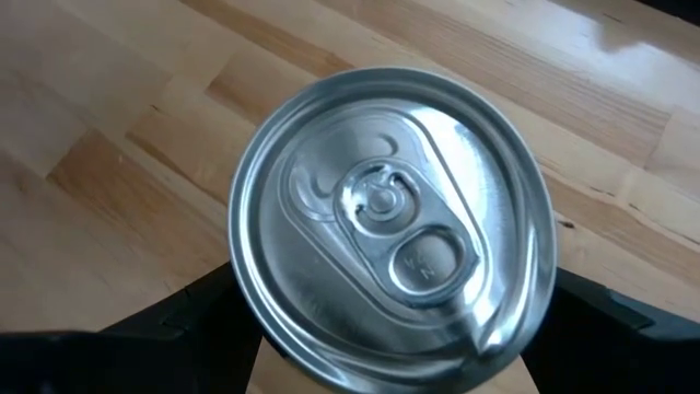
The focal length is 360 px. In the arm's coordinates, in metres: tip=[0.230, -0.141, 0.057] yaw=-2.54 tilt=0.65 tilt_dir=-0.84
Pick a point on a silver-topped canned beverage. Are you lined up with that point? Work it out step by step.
Silver-topped canned beverage: pixel (392, 241)
Spot straight below the gripper: (391, 257)
Error right in the image ≈ 0.000 m
Error up in the image ≈ -0.001 m
Image right, in the arm's axes = (cos(yaw), sin(yaw)) = (cos(-2.54), sin(-2.54)) = (-0.824, -0.566)
Image up, in the arm's axes = (-sin(yaw), cos(yaw)) = (0.566, -0.824)
Move = error right × image right + error up × image up = 0.000 × (-0.824, -0.566) + (-0.001) × (0.566, -0.824) = (-0.001, 0.001) m
Goal = tip + move = (0.230, -0.141) + (-0.001, 0.001) = (0.229, -0.140) m
Distance to move = √((-0.001)² + 0.001²) = 0.001 m
Lined up (within 0.02 m)? 0.001 < 0.02, so yes
